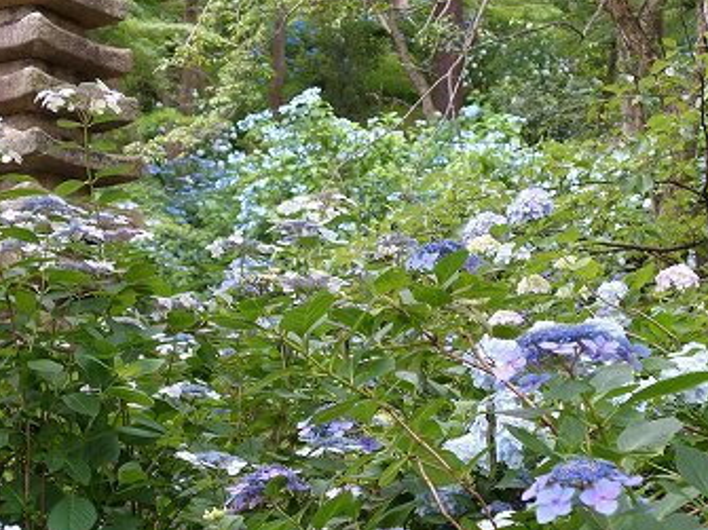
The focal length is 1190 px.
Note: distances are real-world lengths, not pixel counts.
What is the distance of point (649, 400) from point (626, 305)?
32.6 inches

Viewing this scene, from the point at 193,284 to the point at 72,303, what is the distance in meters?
4.63

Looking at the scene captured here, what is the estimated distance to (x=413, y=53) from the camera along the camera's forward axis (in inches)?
599

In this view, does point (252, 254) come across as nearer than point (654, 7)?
Yes

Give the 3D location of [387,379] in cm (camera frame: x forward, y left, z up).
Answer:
(185, -5, -18)

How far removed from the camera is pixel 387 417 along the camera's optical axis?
5.51 ft

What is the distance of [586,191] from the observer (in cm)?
354

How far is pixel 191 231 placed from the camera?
8.83 meters

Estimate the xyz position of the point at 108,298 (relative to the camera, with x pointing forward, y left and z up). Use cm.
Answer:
(216, 44, -6)

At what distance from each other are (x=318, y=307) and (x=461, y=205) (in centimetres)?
272

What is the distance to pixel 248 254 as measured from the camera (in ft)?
9.97

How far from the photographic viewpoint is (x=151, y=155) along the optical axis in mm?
8233

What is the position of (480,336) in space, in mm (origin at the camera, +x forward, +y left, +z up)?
(1828, -196, -111)

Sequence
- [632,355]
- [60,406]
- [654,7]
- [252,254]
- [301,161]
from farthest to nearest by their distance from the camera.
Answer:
[301,161]
[654,7]
[252,254]
[60,406]
[632,355]

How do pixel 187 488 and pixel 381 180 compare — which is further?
pixel 381 180

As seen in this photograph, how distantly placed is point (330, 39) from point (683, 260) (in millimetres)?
12064

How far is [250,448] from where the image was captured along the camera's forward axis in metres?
2.01

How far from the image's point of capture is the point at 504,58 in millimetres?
14141

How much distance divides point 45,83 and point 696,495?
12.3ft

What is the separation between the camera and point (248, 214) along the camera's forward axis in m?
8.18

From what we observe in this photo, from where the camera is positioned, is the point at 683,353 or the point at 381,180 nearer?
the point at 683,353

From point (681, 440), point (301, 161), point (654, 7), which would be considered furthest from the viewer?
point (301, 161)

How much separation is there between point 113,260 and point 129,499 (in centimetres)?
48
